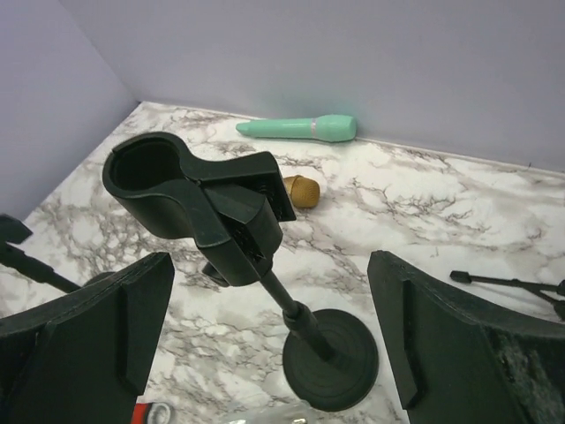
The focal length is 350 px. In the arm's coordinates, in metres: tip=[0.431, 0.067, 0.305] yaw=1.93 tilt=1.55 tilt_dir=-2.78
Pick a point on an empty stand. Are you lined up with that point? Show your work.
Empty stand: at (212, 203)
Where the gripper would land if it went straight down: (351, 393)
Gap right in the picture ≈ -0.019 m
Gap up in the picture ≈ 0.018 m
Picture right, in the arm's axes = (cos(yaw), sin(yaw)) = (cos(1.93), sin(1.93)) = (-0.352, 0.936)
Picture up, in the arm's axes = (-sin(yaw), cos(yaw)) = (-0.936, -0.352)
Move = gap right × picture right + gap up × picture up = -0.019 × (-0.352, 0.936) + 0.018 × (-0.936, -0.352) = (-0.010, -0.024) m
Target = tip + move = (0.431, 0.067) + (-0.010, -0.024) = (0.421, 0.043) m
Length of the move = √((-0.010)² + (-0.024)²) = 0.026 m
Lined up (within 0.02 m)? 0.026 ≥ 0.02, so no
